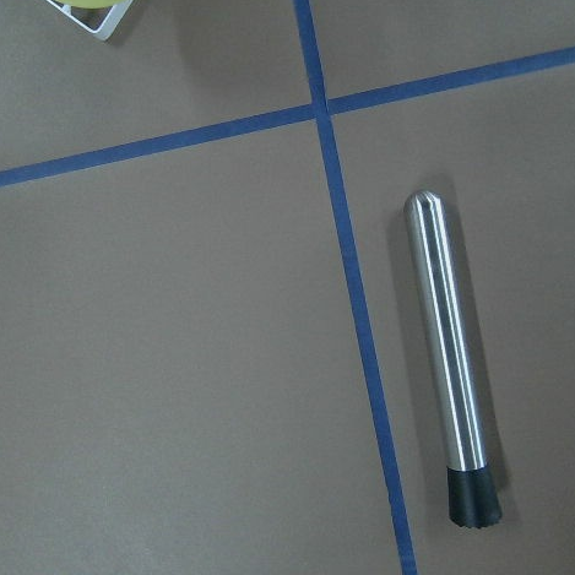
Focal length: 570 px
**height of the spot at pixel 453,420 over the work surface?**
1.7 centimetres

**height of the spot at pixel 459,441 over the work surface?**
1.9 centimetres

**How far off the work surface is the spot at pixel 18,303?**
0.0 centimetres

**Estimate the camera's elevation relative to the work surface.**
36.8 centimetres

